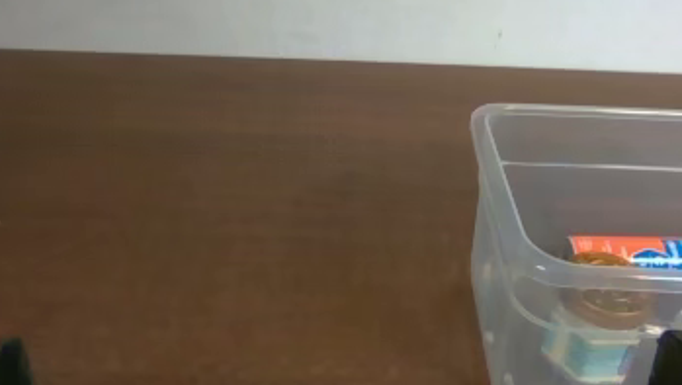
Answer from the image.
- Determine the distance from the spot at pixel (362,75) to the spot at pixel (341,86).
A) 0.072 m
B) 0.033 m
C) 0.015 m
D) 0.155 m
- B)
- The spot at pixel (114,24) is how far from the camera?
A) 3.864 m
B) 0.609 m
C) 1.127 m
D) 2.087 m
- B)
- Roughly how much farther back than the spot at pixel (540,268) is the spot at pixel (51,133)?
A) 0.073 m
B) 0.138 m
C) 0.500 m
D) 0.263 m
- D)
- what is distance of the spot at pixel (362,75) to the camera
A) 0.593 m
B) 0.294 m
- A)
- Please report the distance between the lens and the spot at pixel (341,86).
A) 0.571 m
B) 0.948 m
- A)
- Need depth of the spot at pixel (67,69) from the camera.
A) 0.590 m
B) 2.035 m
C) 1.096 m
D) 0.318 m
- A)
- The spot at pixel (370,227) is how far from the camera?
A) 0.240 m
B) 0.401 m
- B)
